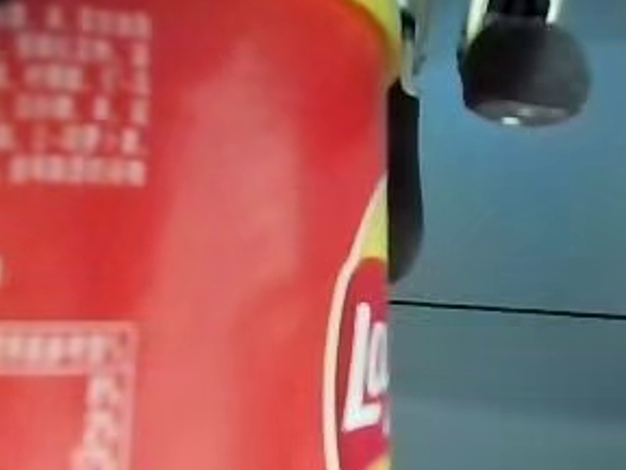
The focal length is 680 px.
depth to the spot at [5, 199] (centimetres):
6.2
viewer distance to the spot at [64, 27] (centimetres):
6.3
depth to the spot at [383, 277] (centimetres):
8.4
